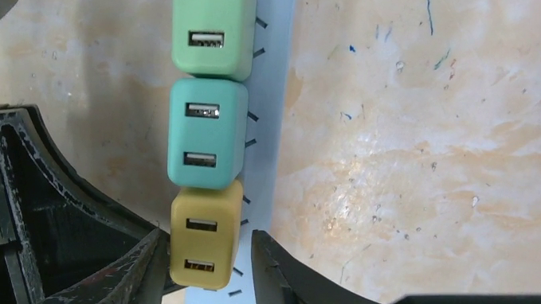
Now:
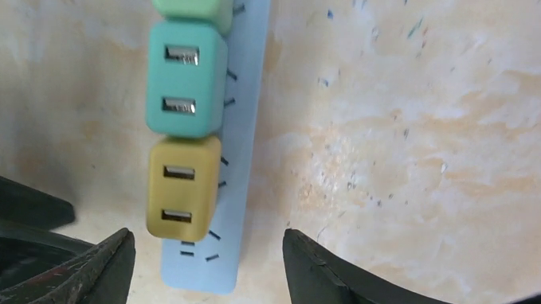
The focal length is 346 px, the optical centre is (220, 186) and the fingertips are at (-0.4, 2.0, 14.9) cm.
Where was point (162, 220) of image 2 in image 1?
[185, 268]
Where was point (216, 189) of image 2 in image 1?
[238, 230]
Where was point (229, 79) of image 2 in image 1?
[249, 120]
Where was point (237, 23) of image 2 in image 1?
[256, 64]
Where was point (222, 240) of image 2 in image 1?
[245, 276]
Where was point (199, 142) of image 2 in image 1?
[221, 193]
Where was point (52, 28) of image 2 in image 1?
[78, 68]
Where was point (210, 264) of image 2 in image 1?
[233, 298]
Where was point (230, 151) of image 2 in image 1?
[252, 189]
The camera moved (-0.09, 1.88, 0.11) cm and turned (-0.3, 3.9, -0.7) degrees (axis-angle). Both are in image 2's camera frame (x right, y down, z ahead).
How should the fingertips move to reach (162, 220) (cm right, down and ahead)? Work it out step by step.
In image 1: (185, 268)
Lens distortion: small
Corrected for the turn = (185, 268) rotated by (0.3, -3.9, 0.7) degrees = (160, 266)
Shift in y = 266 − 220 = 46 px
Pixels from centre = 266 − 186 = 80 px
Depth = (focal length × move down − pixels from centre × move ahead) / shift = (346 × 1.88 − 80 × 0.11) / 46 = (650.48 − 8.8) / 46 = 641.68 / 46 = 13.9 cm
Right of the camera = (x − centre x) × depth / focal length = (162 − 220) × 13.9 / 346 = -2.3 cm
Down from the camera = (y − centre y) × depth / focal length = (220 − 186) × 13.9 / 346 = 1.4 cm
From the fingertips = (right, down, depth) − fingertips = (-2.3, 1.4, 13.9) − (-0.4, 2.0, 14.9) = (-1.9, -0.6, -1.0) cm
Between the fingers? maybe
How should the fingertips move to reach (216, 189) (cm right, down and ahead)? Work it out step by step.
In image 1: (238, 230)
Lens distortion: small
Corrected for the turn = (238, 230) rotated by (0.3, -3.9, 0.7) degrees = (214, 228)
Shift in y = 228 − 189 = 39 px
Pixels from centre = 228 − 186 = 42 px
Depth = (focal length × move down − pixels from centre × move ahead) / shift = (346 × 1.88 − 42 × 0.11) / 39 = (650.48 − 4.62) / 39 = 645.86 / 39 = 16.6 cm
Right of the camera = (x − centre x) × depth / focal length = (216 − 220) × 16.6 / 346 = -0.2 cm
Down from the camera = (y − centre y) × depth / focal length = (189 − 186) × 16.6 / 346 = 0.1 cm
From the fingertips = (right, down, depth) − fingertips = (-0.2, 0.1, 16.6) − (-0.4, 2.0, 14.9) = (0.2, -1.9, 1.7) cm
Between the fingers? no
